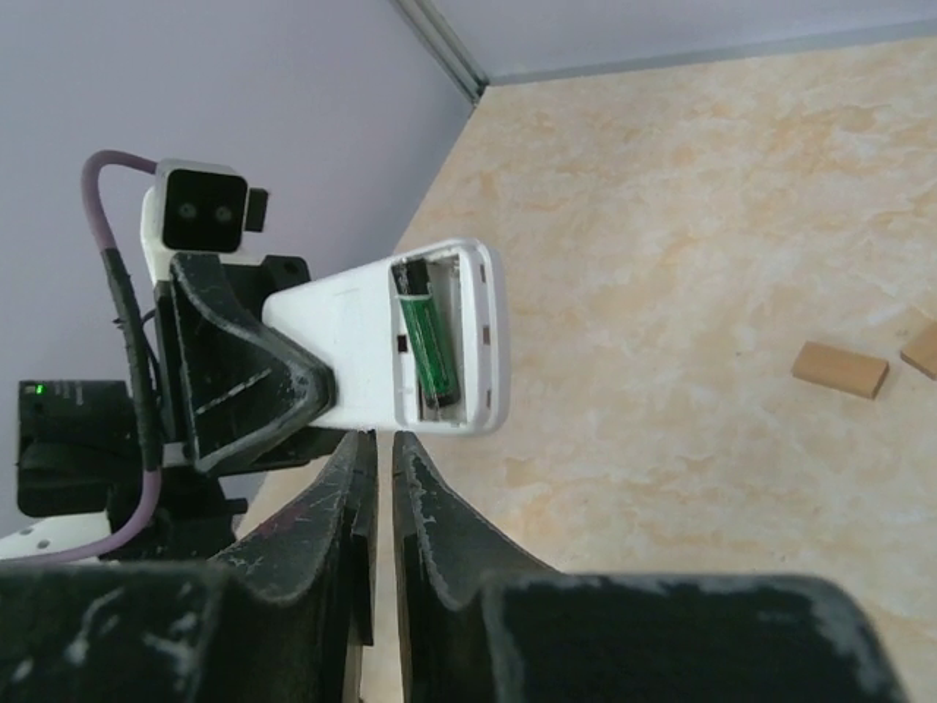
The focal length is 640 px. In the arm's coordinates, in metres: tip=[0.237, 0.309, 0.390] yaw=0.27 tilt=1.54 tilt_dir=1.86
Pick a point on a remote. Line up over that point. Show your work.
Remote: at (372, 352)
Where the gripper would land: (765, 690)
Gap right in the picture ≈ -0.017 m
Gap up in the picture ≈ 0.046 m
Picture right, in the arm's axes = (cos(yaw), sin(yaw)) = (cos(0.27), sin(0.27)) = (0.964, 0.267)
Picture up, in the arm's axes = (-sin(yaw), cos(yaw)) = (-0.267, 0.964)
Move = gap right * picture right + gap up * picture up = -0.017 * (0.964, 0.267) + 0.046 * (-0.267, 0.964) = (-0.029, 0.040) m
Target = tip + move = (0.237, 0.309) + (-0.029, 0.040) = (0.208, 0.349) m
Length of the move = sqrt((-0.029)^2 + 0.040^2) = 0.049 m
Already lined up (within 0.02 m)? 0.049 >= 0.02, so no
